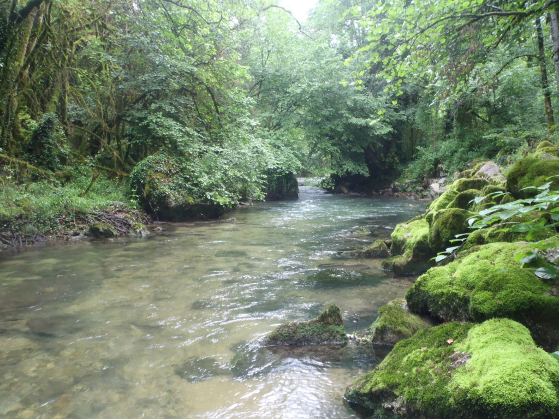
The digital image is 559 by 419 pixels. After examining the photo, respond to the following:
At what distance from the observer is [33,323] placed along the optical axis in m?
4.27

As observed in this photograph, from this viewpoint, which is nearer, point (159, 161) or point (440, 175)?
point (159, 161)

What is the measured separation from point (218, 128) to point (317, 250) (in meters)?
8.37

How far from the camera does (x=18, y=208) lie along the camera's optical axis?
8664mm

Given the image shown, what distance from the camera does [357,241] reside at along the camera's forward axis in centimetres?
914

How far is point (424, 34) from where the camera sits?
5051mm

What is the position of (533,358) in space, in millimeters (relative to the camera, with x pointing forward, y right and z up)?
(2107, 1582, -926)

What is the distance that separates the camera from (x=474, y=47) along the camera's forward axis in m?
5.20

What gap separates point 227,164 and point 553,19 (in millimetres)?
10314

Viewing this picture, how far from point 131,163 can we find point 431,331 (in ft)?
45.9

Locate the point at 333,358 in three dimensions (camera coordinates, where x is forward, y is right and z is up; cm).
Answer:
(350, 56, -154)

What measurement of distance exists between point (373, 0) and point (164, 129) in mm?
21465

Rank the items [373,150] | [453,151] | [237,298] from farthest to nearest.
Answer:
[373,150] → [453,151] → [237,298]

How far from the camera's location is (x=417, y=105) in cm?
2361

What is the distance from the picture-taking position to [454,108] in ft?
34.1

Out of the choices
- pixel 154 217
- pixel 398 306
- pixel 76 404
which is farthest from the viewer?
pixel 154 217

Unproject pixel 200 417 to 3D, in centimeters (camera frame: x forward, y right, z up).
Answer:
(265, -62, -163)

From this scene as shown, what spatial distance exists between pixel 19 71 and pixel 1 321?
994 cm

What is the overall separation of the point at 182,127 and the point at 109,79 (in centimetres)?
325

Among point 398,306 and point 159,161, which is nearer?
point 398,306

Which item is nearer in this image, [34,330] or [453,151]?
[34,330]

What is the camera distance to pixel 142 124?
12734 mm

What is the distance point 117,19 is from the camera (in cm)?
1243
